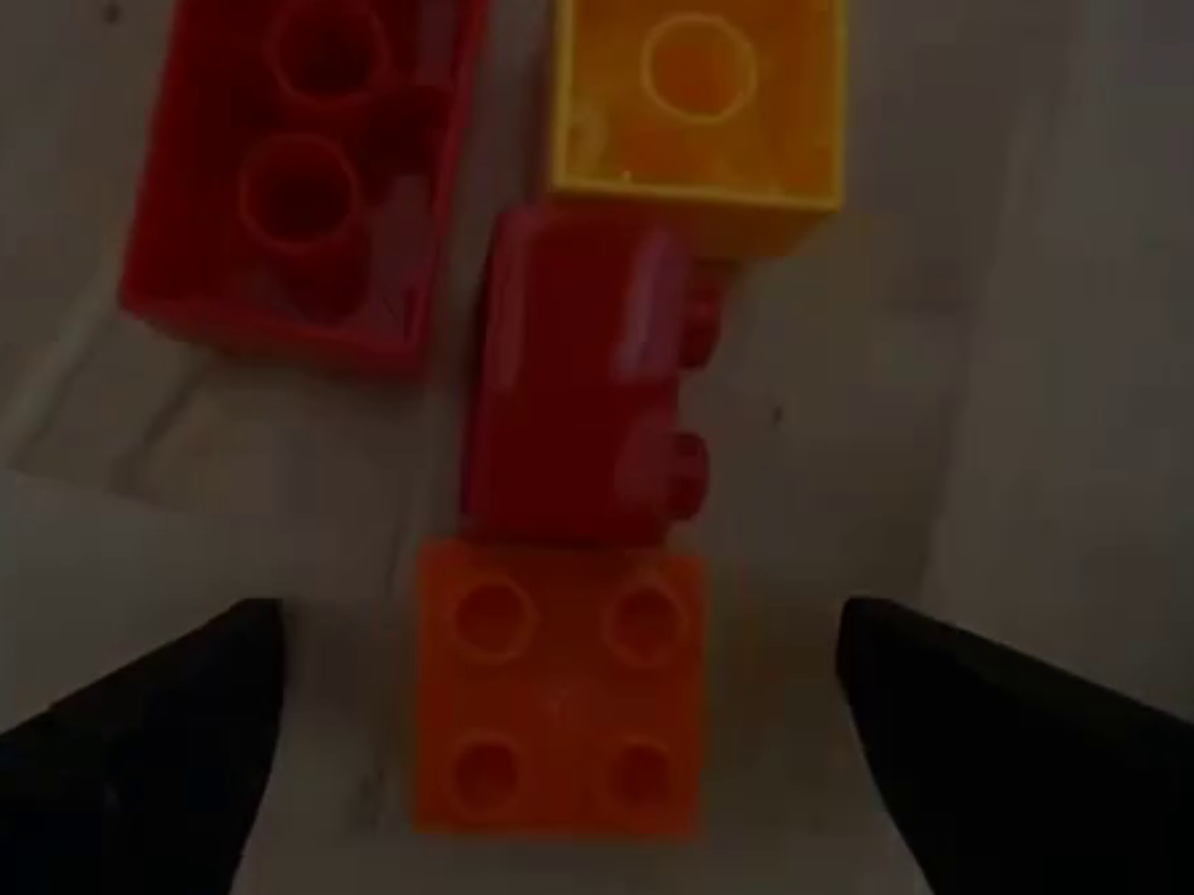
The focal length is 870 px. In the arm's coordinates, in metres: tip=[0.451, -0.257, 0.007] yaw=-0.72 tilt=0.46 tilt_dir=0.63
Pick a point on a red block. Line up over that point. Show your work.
Red block: at (583, 380)
Spot straight below the gripper: (571, 640)
Error right in the image ≈ -0.005 m
Error up in the image ≈ 0.026 m
Image right, in the arm's axes = (cos(yaw), sin(yaw)) = (cos(-0.72), sin(-0.72)) = (0.752, -0.659)
Image up, in the arm's axes = (-sin(yaw), cos(yaw)) = (0.659, 0.752)
Move = error right * image right + error up * image up = -0.005 * (0.752, -0.659) + 0.026 * (0.659, 0.752) = (0.013, 0.023) m
Goal = tip + move = (0.451, -0.257) + (0.013, 0.023) = (0.464, -0.234) m
Distance to move = sqrt(0.013^2 + 0.023^2) = 0.026 m
Lined up before moving (within 0.02 m)? 0.026 >= 0.02, so no
